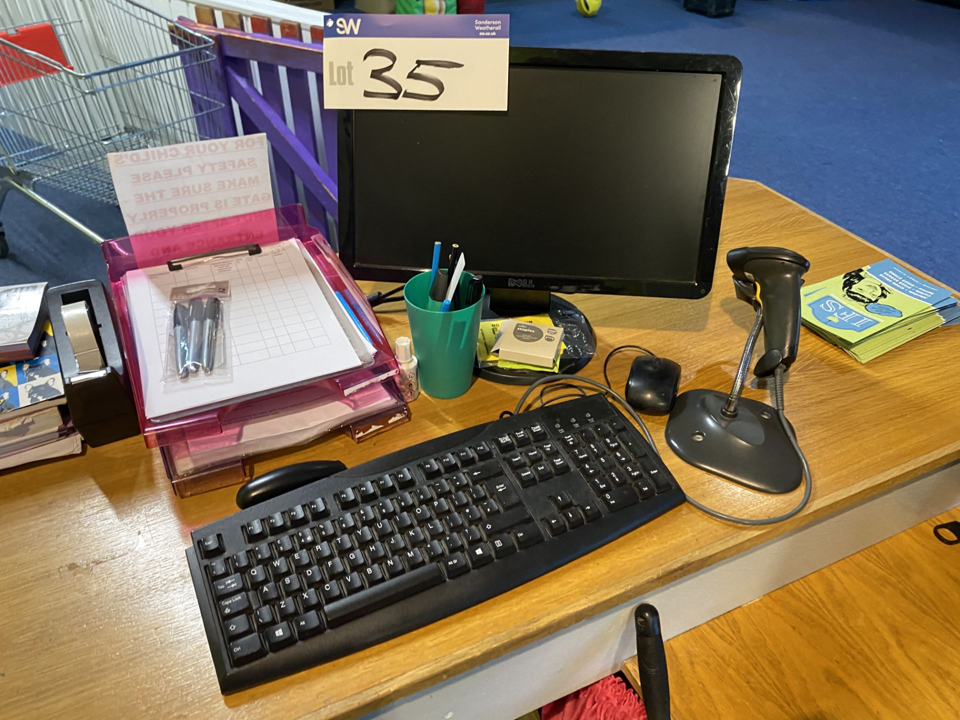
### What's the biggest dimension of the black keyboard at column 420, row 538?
16.9 inches

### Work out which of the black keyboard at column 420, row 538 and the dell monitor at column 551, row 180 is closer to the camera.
the black keyboard

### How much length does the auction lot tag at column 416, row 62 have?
7.7 inches

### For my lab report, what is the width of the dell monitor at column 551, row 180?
17.0 inches

